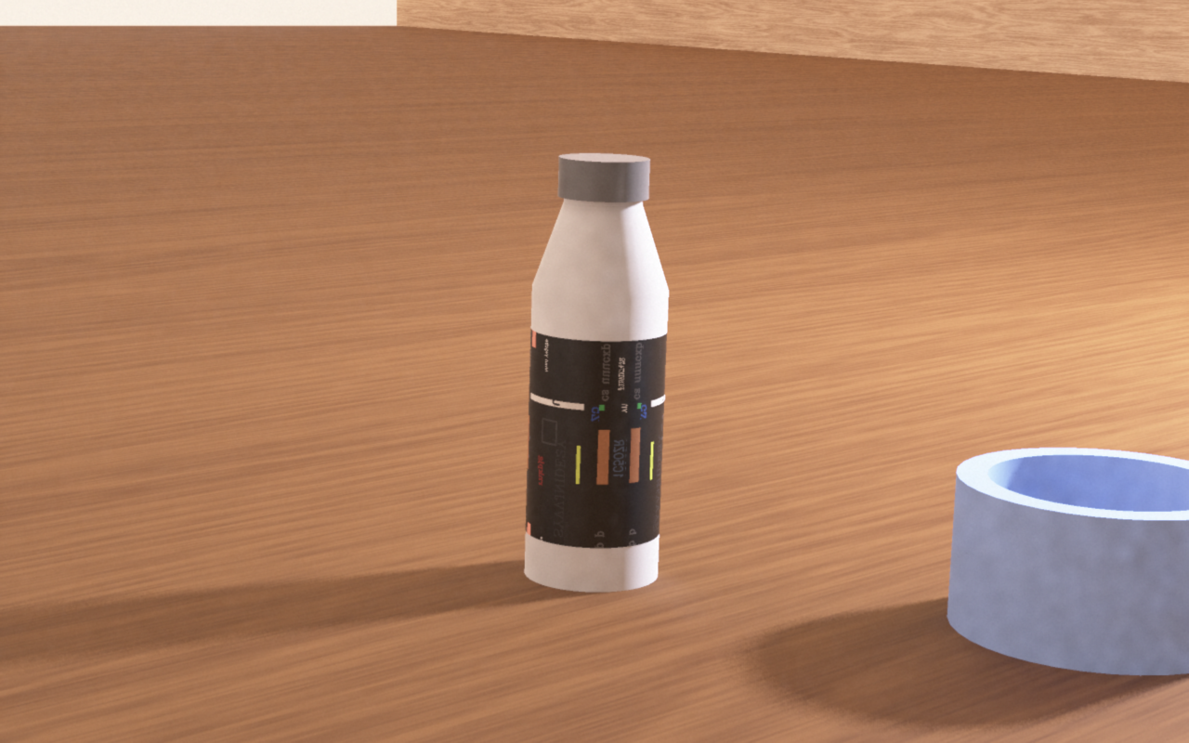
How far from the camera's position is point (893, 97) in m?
3.444

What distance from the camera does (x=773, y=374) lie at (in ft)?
3.650

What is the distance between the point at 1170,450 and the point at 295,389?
0.403 m

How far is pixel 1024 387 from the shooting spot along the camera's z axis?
1.100m

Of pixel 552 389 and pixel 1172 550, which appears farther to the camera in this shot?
pixel 552 389

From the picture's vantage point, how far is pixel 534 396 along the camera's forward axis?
72.5 centimetres

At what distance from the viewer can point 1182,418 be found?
3.401ft

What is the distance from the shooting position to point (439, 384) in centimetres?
106.1

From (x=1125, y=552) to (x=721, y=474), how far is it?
26.7 centimetres

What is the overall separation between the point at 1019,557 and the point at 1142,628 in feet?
0.136

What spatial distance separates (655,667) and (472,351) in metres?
0.516

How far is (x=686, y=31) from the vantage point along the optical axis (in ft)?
16.755

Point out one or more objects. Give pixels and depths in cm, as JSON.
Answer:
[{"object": "bottle", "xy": [596, 384], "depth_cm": 71.1}]

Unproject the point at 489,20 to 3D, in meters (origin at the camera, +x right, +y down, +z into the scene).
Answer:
(-0.269, -0.894, 5.588)

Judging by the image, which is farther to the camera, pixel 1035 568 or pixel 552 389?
pixel 552 389

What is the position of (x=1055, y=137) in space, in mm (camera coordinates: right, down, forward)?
(573, -290, 2723)

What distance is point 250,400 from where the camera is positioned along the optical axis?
3.308 ft
